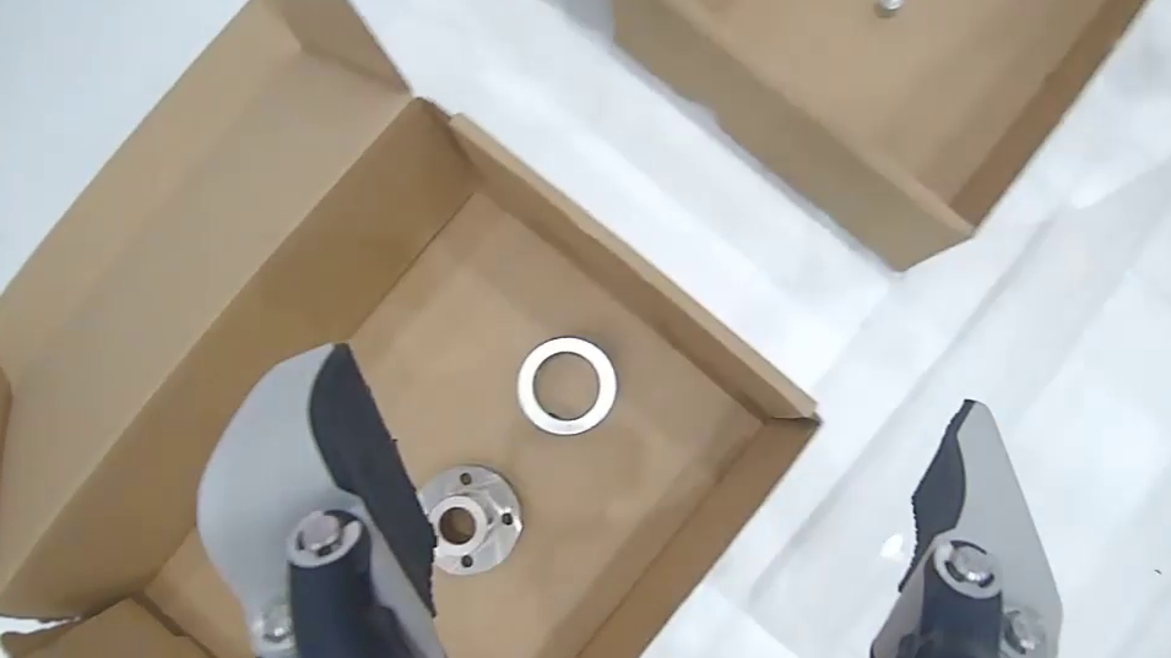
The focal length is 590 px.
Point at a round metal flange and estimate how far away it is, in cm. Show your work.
Position in the image: (472, 510)
Edge pixels: (462, 465), (484, 569)
Span in the image = √((484 − 462)² + (569 − 465)²) = 106 px
Actual span ≈ 5.5 cm
Distance = focal length × actual span ÷ span in the image = 590 × 5.5 ÷ 106 = 30.6 cm
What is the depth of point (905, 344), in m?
0.322
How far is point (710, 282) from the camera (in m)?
0.321
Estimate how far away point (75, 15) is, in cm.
43.6
